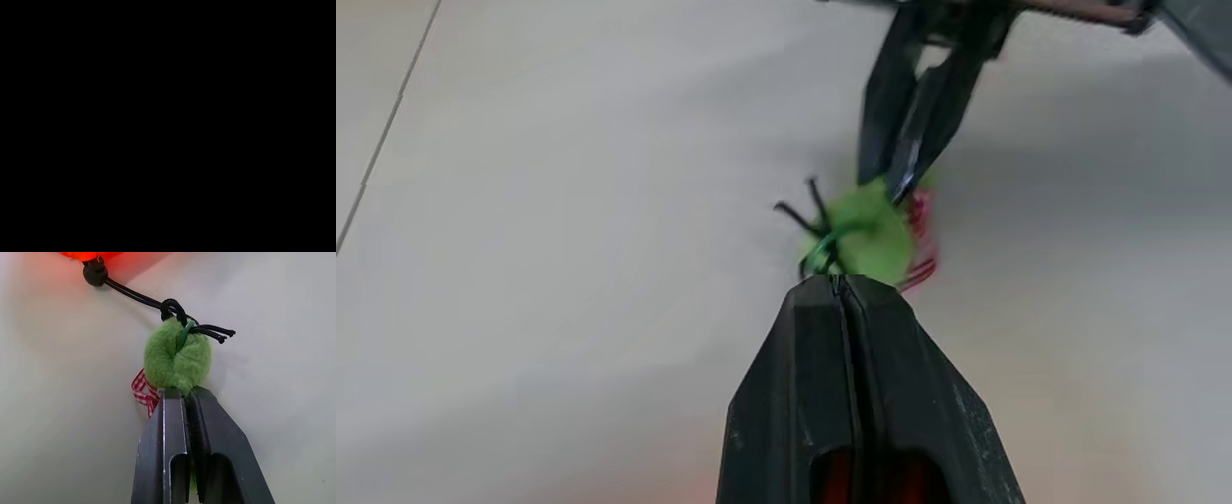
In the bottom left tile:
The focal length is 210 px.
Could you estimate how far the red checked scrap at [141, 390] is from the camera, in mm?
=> Estimated at 113 millimetres.
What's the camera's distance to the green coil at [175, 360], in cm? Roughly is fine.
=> 10 centimetres or so.
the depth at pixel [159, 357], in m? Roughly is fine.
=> It's 0.10 metres away.
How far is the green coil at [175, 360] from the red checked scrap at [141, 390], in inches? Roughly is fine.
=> The distance is about 1 inch.
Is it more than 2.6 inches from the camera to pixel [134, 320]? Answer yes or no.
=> yes
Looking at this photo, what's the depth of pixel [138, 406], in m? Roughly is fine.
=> Depth: 0.11 metres.
